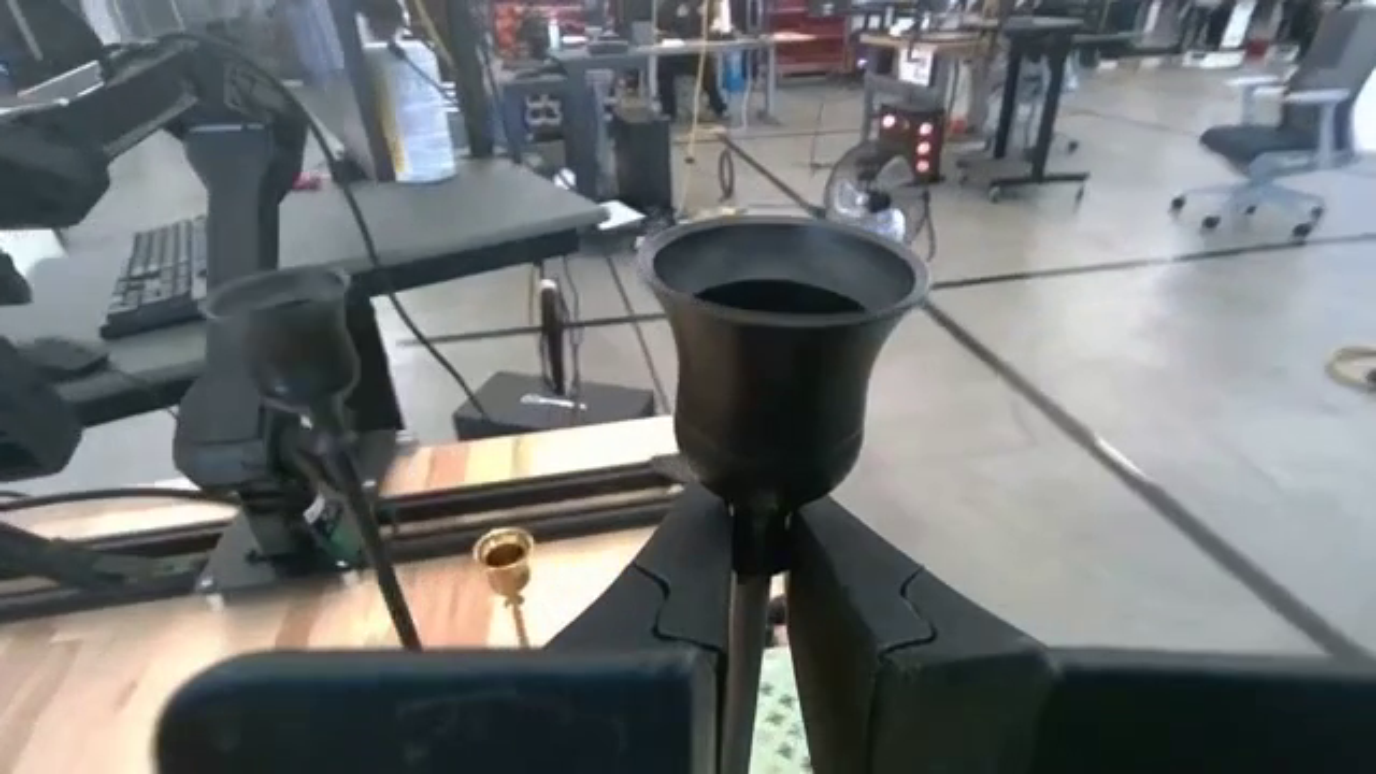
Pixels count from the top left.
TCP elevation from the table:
36.7 cm
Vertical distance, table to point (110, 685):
0.0 cm
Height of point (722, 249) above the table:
40.5 cm
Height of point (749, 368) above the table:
40.1 cm
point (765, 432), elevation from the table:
39.2 cm
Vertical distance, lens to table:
44.3 cm
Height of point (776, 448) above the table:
39.0 cm
